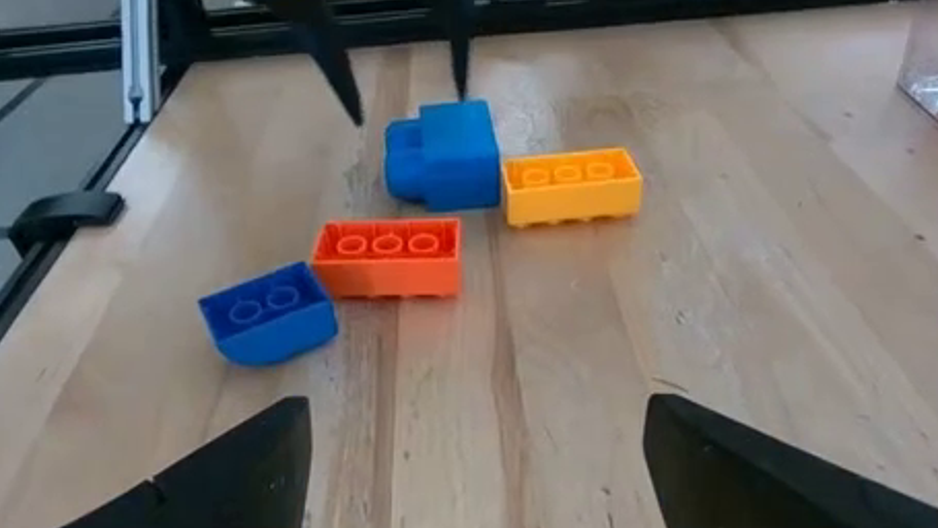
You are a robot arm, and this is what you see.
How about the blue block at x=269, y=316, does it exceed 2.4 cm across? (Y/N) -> Y.
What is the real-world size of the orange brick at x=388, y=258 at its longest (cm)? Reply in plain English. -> I'd put the orange brick at x=388, y=258 at 6.6 cm.
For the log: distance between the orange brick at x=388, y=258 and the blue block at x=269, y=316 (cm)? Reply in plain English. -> I'd say 5.7 cm.
